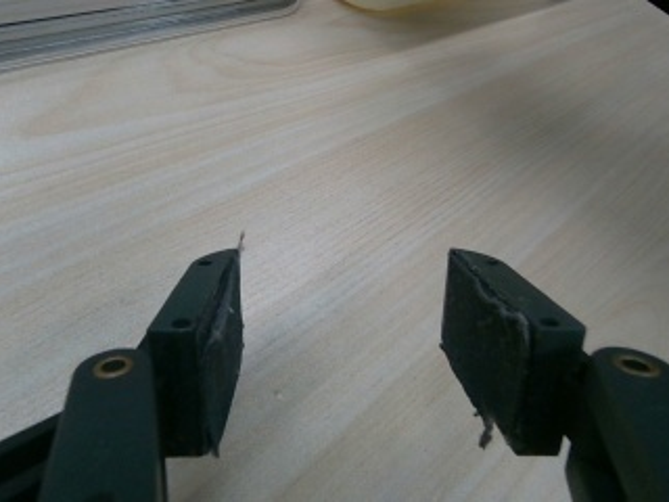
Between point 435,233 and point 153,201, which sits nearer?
point 153,201

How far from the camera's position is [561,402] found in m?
0.072

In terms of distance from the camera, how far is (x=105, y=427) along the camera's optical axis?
4.8 cm

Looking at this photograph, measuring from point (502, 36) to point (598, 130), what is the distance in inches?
3.33

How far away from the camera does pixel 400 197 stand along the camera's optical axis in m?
0.179

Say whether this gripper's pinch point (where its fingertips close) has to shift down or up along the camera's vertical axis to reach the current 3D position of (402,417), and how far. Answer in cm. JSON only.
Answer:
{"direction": "down", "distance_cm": 4.0}

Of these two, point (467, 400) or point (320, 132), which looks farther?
point (320, 132)

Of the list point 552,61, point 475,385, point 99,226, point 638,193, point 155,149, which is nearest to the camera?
point 475,385

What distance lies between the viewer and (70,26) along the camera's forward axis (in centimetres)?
16.9

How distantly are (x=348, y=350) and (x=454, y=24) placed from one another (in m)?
0.232

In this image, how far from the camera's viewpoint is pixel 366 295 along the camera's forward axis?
0.148m

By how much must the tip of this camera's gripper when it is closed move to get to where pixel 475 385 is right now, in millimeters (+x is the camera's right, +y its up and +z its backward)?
(23, -18, 28)

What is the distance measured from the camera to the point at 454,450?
0.129 m

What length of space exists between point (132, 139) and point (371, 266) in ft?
0.303

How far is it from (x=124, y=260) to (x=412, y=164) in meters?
0.121

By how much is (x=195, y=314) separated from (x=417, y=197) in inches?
5.25

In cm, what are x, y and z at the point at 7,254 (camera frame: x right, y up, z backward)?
(-8.8, -0.1, -11.6)

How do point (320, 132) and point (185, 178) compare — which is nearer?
point (185, 178)

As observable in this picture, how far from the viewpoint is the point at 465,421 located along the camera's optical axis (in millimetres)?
135

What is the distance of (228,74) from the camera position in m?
0.186

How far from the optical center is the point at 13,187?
5.00 inches

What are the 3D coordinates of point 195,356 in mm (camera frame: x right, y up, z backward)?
(-19, -14, -60)

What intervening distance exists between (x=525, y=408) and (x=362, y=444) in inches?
2.35

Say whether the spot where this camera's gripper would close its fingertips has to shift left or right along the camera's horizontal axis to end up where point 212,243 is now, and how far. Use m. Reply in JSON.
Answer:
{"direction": "left", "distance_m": 0.041}

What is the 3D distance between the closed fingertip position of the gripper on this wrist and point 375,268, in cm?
4.3

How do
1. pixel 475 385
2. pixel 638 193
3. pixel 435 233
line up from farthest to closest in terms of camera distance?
pixel 638 193 → pixel 435 233 → pixel 475 385

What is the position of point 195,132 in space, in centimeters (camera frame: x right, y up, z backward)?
(-5.1, 4.3, -16.2)
